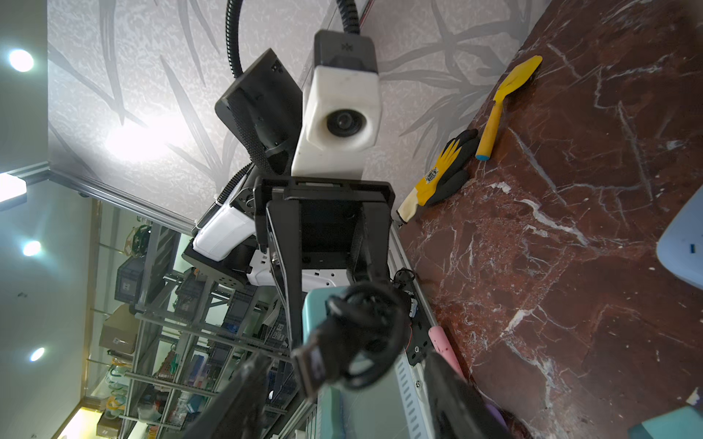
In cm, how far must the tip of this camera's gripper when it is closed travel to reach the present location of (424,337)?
40.4

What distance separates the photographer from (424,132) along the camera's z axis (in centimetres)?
68.1

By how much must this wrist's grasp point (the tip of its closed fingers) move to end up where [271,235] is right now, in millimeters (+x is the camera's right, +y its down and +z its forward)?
(-44, -42, 65)

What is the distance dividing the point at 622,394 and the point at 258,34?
0.784m

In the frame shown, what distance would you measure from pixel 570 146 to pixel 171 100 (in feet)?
2.684

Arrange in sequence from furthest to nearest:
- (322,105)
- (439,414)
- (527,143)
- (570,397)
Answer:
1. (527,143)
2. (570,397)
3. (322,105)
4. (439,414)

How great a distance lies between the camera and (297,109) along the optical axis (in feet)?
0.687

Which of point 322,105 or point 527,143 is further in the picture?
point 527,143

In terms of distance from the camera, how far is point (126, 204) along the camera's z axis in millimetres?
711

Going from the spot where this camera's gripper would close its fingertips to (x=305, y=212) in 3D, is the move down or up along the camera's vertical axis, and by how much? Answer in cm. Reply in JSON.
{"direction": "up", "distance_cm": 5.6}

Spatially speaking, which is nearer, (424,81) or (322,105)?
(322,105)

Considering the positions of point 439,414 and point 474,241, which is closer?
point 439,414

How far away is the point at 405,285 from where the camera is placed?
1.821 ft

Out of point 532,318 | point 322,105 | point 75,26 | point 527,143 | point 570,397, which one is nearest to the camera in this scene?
point 322,105

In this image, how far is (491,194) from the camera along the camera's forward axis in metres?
0.443

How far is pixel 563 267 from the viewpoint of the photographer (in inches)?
11.62

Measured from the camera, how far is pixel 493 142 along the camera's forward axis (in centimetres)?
47.4

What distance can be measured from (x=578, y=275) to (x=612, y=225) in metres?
0.060

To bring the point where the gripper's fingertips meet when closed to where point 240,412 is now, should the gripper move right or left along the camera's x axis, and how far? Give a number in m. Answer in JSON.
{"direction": "left", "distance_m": 0.028}

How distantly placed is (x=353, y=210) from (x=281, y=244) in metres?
0.055

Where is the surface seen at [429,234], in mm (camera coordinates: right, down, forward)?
(200, 28, 568)

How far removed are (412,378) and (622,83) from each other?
1.639 feet

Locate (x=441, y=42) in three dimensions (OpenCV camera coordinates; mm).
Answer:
(237, -400, 592)

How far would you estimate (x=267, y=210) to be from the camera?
152 mm

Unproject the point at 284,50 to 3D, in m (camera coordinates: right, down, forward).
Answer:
(-0.137, -0.379, 0.587)

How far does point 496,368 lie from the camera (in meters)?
0.320

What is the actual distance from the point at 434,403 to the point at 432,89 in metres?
0.697
